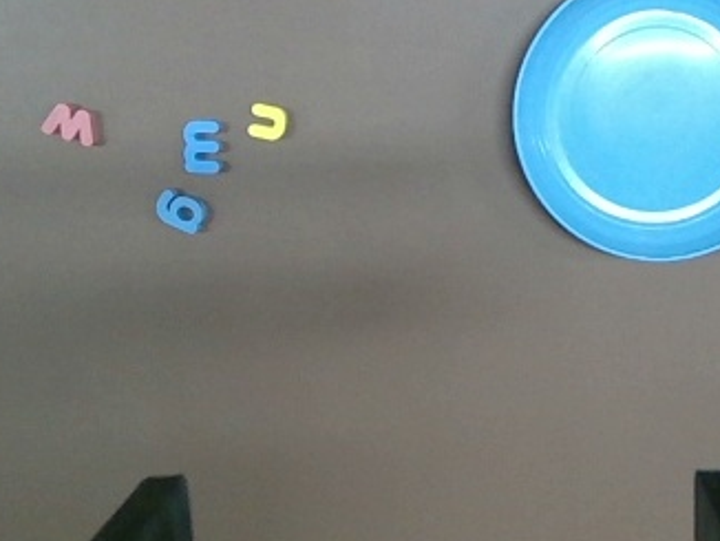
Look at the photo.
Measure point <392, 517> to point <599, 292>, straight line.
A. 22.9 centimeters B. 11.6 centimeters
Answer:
A
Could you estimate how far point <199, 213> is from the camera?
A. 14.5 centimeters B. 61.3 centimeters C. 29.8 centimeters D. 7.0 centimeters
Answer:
B
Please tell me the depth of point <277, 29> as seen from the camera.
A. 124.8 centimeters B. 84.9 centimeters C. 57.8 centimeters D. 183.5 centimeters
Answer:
C
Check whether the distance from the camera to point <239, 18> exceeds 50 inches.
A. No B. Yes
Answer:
A
